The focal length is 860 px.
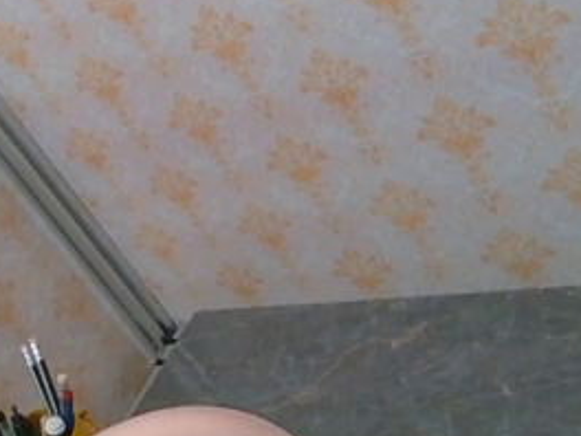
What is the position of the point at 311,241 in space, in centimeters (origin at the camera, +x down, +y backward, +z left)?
(2.1, -78.1, -1.7)

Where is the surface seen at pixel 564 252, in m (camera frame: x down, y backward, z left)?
(0.025, -0.674, -0.204)

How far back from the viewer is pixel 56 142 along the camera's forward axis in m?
0.83

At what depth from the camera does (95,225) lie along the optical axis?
893 millimetres

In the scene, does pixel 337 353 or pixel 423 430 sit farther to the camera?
pixel 337 353

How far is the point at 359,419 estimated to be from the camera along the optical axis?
0.69 meters

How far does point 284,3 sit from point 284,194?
19.0 cm

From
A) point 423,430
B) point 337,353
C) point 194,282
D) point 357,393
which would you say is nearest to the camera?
point 423,430

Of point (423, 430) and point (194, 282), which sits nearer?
point (423, 430)

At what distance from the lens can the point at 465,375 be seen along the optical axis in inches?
26.44

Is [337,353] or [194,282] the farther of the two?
[194,282]

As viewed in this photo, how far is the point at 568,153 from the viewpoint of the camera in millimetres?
614

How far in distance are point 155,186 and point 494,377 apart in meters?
0.35

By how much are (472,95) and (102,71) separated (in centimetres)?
31.8

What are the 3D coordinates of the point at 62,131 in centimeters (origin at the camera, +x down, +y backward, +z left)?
(-8.5, -81.7, 22.2)

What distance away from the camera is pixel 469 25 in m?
0.58

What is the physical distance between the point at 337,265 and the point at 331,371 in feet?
0.32

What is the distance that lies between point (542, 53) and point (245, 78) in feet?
0.74

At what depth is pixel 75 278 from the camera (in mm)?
900

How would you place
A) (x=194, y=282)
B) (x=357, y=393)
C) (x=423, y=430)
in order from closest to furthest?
(x=423, y=430) → (x=357, y=393) → (x=194, y=282)

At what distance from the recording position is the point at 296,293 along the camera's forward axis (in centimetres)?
84.3

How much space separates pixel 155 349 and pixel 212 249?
0.579 feet

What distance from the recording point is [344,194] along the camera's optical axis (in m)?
0.72
